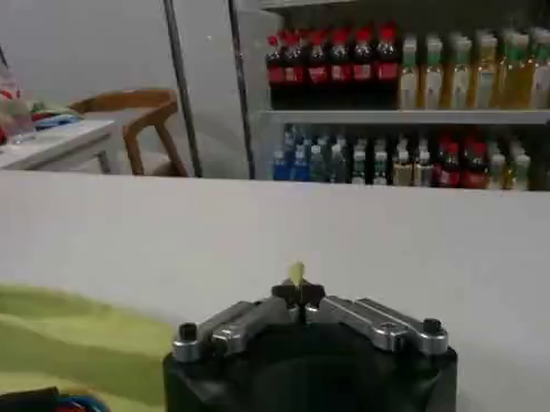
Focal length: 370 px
By my estimate, the spot at (x=157, y=345) is 29 cm from the camera.
The distance from the camera to the spot at (x=440, y=113) comes out to 110 cm.
The z-distance from the camera to the spot at (x=137, y=311) is 35 cm.
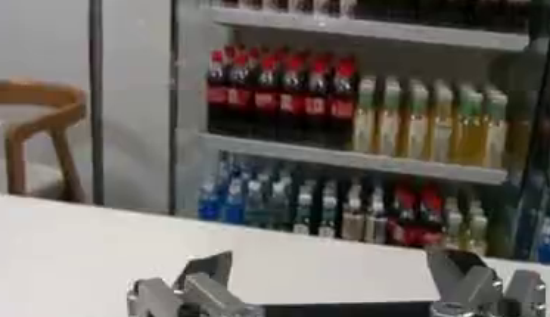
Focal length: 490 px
By my estimate, the spot at (x=95, y=22) is 206 cm from the camera.
The distance from the camera to the spot at (x=463, y=33) comes out to 121 cm.
The z-distance from the camera to the spot at (x=540, y=90) is 112 cm.
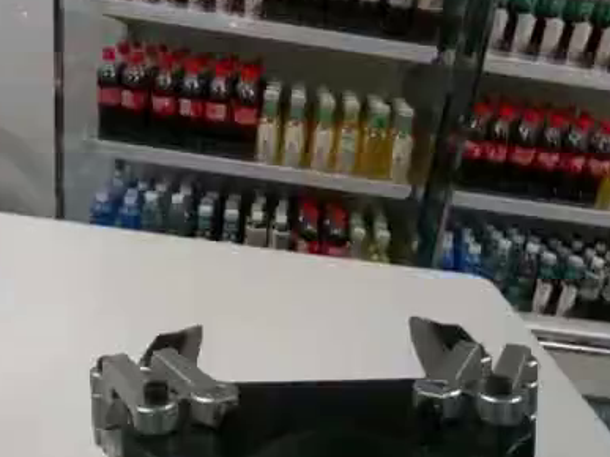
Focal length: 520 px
By my estimate, the spot at (x=265, y=186) is 164 cm from the camera.
The distance from the camera to the spot at (x=131, y=249) comes out to 65 cm.
The z-distance from the camera to the spot at (x=495, y=306) is 65 cm.
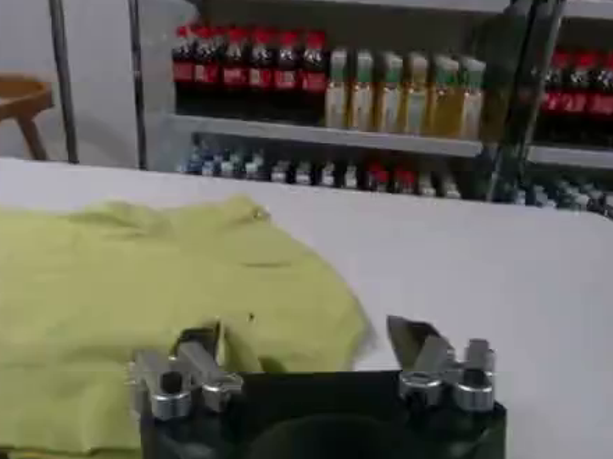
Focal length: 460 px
By my estimate, the spot at (x=257, y=212) is 48 cm from the camera.
The distance from the camera to the spot at (x=184, y=267) comes out to 37 cm.
The z-distance from the camera to the spot at (x=517, y=13) is 110 cm.
